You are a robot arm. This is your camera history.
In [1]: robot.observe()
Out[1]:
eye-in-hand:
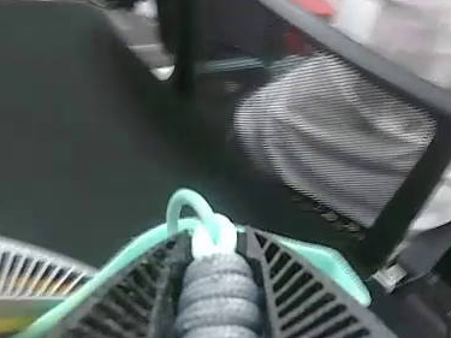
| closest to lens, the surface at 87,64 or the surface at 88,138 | The surface at 88,138. |
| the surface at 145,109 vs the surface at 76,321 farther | The surface at 145,109. |
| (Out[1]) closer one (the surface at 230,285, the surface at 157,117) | The surface at 230,285. |
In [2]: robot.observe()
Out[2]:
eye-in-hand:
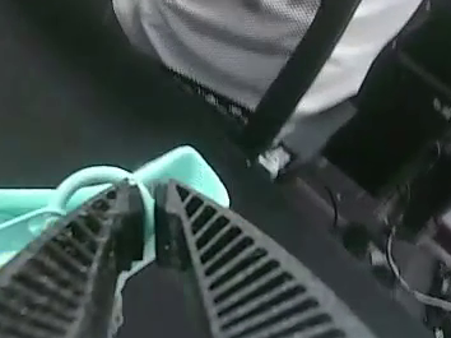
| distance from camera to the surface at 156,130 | 50cm. |
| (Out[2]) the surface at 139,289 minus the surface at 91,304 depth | 30cm. |
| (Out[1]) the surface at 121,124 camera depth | 56cm. |
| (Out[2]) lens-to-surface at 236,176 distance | 51cm. |
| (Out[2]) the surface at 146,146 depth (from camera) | 49cm. |
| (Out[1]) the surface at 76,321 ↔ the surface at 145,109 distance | 51cm. |
